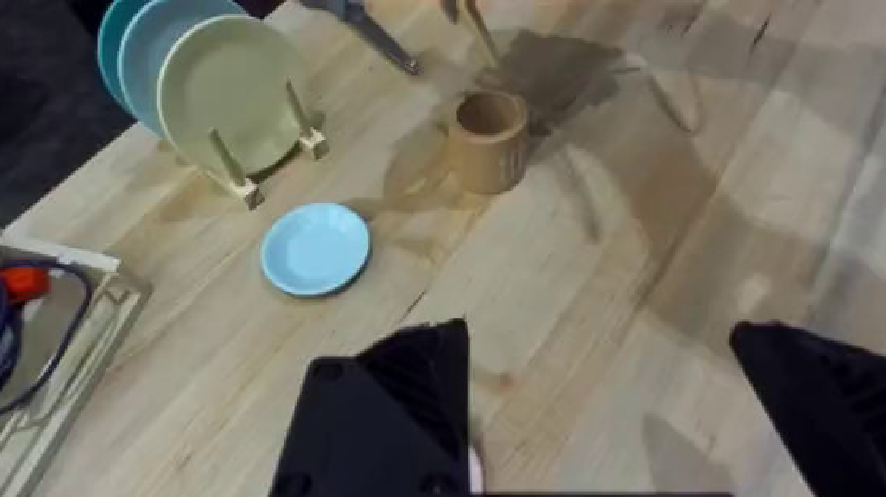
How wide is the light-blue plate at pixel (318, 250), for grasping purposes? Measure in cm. 8.1cm
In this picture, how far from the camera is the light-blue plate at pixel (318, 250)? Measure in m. 0.430m
